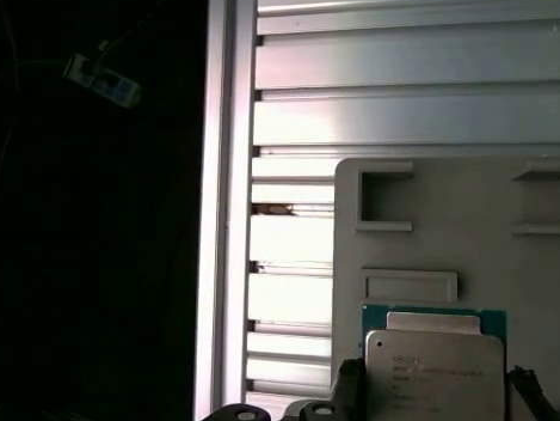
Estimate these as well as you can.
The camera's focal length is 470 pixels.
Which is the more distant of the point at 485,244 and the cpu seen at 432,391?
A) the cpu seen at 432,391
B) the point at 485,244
B

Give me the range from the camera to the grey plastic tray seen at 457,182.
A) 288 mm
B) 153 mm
A

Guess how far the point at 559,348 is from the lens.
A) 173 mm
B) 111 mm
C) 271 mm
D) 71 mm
C

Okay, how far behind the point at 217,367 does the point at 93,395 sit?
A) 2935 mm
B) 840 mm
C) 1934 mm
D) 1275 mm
B

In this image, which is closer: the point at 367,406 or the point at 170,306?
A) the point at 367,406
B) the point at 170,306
A

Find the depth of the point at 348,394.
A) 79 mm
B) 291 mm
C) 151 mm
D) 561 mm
C

